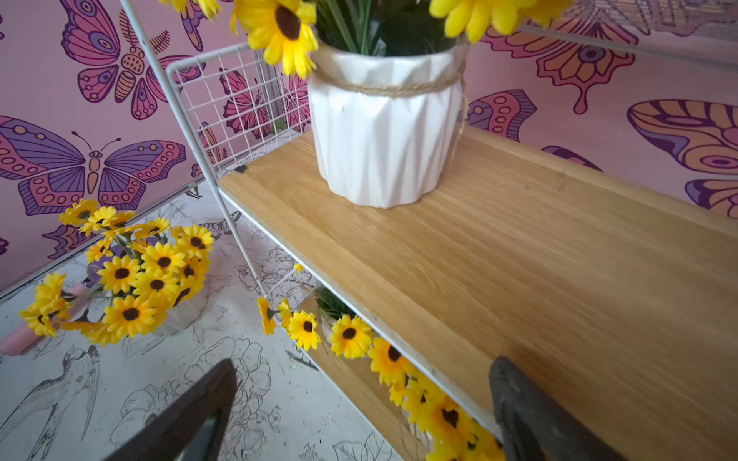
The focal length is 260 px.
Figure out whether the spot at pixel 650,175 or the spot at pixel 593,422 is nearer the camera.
The spot at pixel 593,422
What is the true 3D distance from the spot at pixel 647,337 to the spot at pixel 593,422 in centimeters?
Around 4.8 centimeters
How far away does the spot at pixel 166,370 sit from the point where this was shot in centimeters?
Around 33.3 centimeters
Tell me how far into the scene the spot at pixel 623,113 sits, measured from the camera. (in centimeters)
Around 32.5 centimeters
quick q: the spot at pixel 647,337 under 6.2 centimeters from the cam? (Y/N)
N
